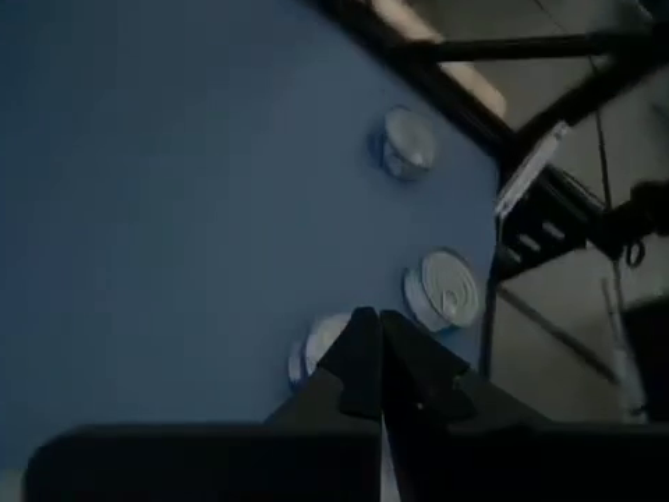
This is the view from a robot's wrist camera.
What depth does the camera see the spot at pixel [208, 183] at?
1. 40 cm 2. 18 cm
1. 40 cm
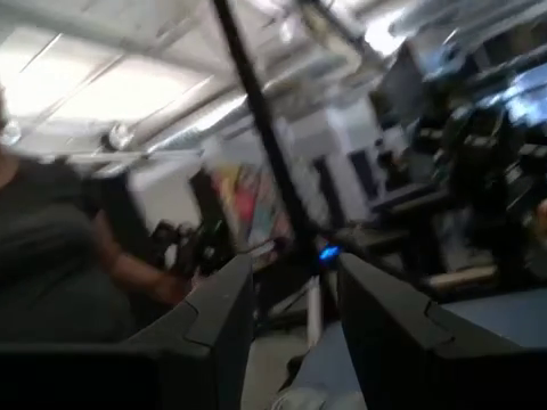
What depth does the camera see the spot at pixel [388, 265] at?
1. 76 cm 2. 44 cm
1. 76 cm
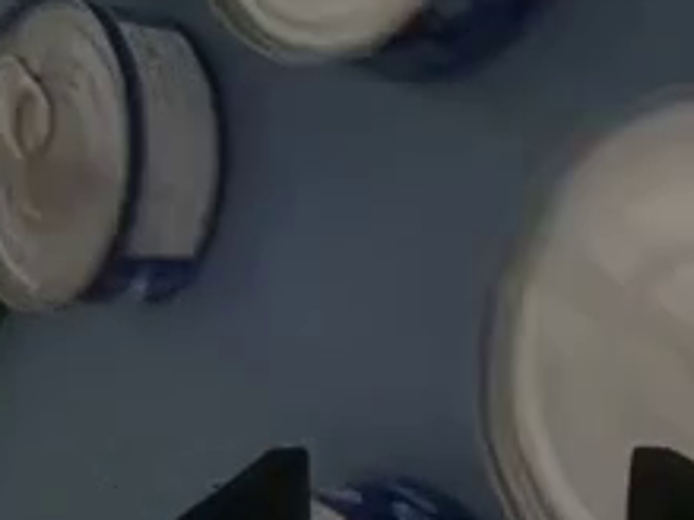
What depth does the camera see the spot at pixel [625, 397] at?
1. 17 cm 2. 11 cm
1. 17 cm
